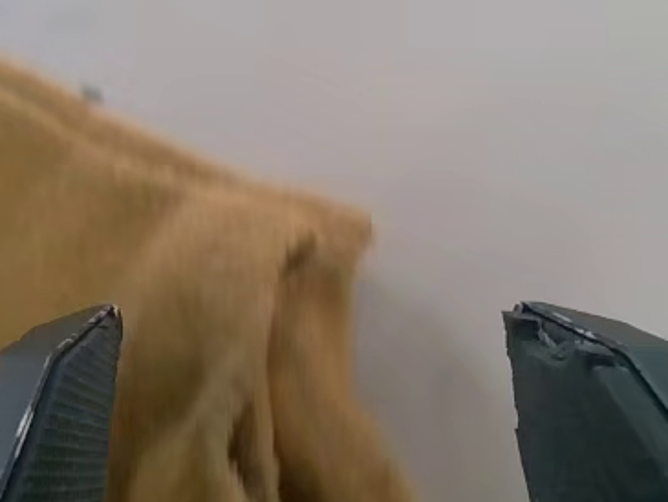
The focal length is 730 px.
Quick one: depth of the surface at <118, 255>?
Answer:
12.4 cm.
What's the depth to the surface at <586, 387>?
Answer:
8.0 cm.
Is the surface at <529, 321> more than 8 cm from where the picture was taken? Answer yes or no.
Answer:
Yes.
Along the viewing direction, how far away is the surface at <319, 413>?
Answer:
10.1 cm.
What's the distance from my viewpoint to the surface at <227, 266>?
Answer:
10.9 cm.
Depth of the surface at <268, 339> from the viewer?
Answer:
10.6 cm.
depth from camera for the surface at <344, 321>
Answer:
11.9 cm.
